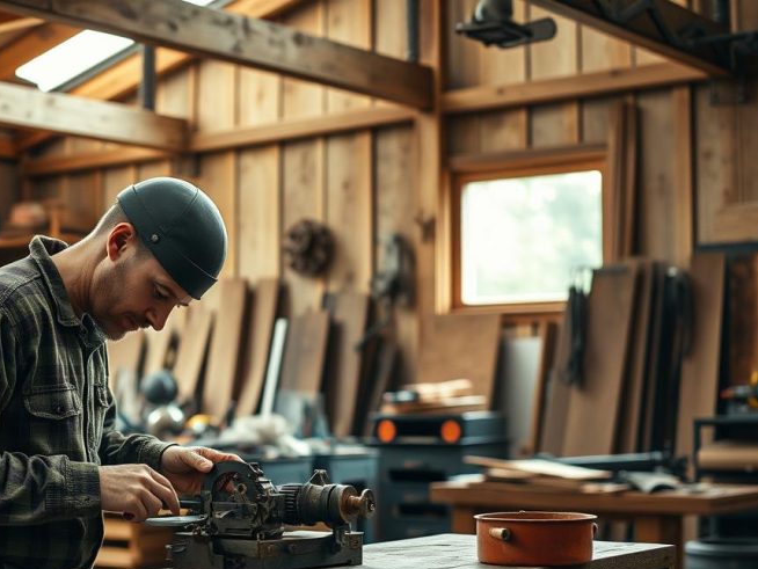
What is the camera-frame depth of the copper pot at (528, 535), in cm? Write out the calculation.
Opposite edges: (476, 537), (593, 540)
Physical size across the line of sight ~ 20.3 cm
Size in the image = sqrt((593 - 476)**2 + (540 - 537)**2) = 117 px
Focal length ~ 1370 px
Depth = focal length * physical size / size in the image = 1370 * 20.3 / 117 = 237.7 cm
